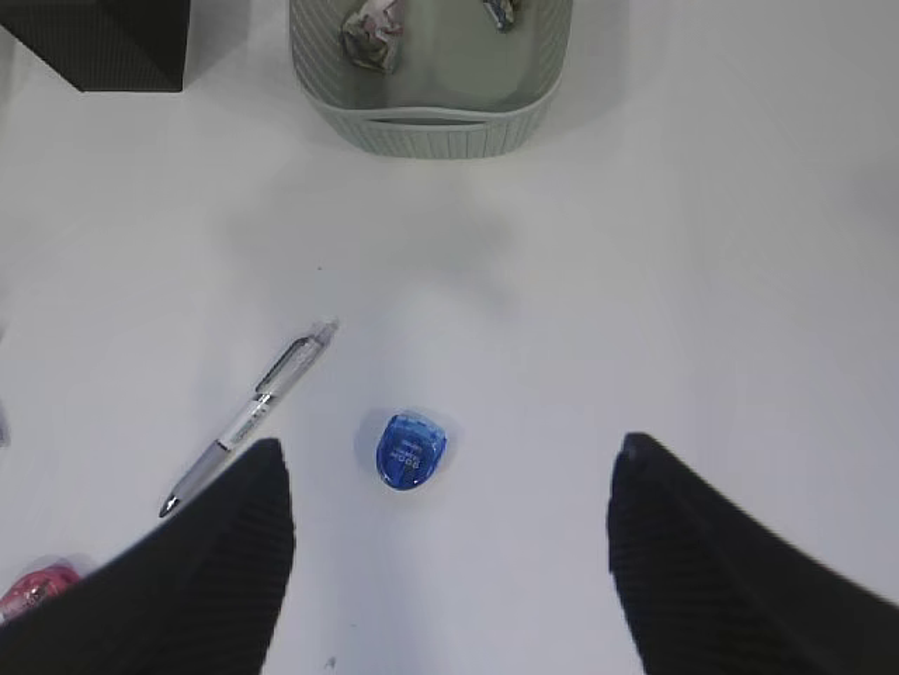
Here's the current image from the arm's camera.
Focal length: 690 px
Which half of the photo could you skip when looking for the grey pen at pixel x=301, y=355, left or right? Answer: right
If this photo were mirrored horizontally, on which side of the grey pen at pixel x=301, y=355 would the gripper appear, right or left? Answer: left
